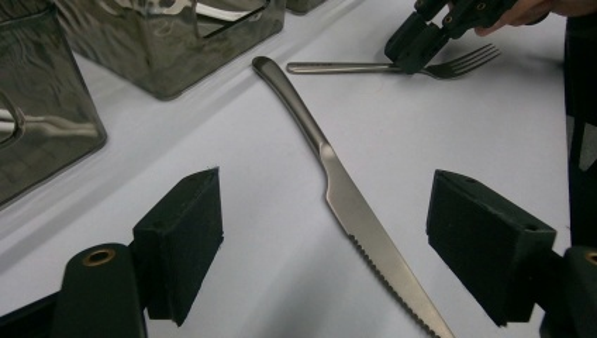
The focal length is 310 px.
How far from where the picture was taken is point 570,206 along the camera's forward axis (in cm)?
20.4

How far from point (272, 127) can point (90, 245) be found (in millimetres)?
122

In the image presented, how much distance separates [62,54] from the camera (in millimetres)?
140

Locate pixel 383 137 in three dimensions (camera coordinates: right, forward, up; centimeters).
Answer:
(6.0, 21.7, 2.3)

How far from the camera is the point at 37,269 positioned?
0.437 ft

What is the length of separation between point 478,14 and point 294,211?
20.2 cm

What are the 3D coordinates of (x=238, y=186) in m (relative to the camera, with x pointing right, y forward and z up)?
(-0.034, 0.174, -0.010)

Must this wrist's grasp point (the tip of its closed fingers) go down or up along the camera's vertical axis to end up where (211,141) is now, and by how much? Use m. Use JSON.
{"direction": "up", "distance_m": 0.025}

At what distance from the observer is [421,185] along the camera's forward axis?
7.64 inches

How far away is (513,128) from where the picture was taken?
245mm

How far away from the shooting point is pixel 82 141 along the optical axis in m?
0.167

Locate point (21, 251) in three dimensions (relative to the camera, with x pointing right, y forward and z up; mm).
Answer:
(-125, 137, -37)

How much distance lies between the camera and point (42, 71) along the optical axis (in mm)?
136

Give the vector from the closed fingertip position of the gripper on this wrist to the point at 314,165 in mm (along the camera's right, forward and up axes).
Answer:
(0, 78, 10)

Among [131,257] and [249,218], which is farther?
[249,218]

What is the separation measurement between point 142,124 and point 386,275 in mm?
169

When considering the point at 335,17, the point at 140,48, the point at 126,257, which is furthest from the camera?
the point at 335,17

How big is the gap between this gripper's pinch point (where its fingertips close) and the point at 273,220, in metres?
0.059

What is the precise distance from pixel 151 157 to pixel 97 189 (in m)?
0.032

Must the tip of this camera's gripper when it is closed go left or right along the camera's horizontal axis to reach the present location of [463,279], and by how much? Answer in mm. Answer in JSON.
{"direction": "right", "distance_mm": 36}

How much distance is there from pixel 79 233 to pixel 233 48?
0.543 ft

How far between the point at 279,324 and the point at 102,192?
11.4 cm

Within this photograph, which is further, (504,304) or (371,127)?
(371,127)

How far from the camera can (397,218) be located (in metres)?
0.175

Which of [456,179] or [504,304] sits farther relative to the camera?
[456,179]

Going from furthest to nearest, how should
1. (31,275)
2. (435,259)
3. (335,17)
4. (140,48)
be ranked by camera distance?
(335,17) > (140,48) > (435,259) > (31,275)

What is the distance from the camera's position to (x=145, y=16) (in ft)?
0.548
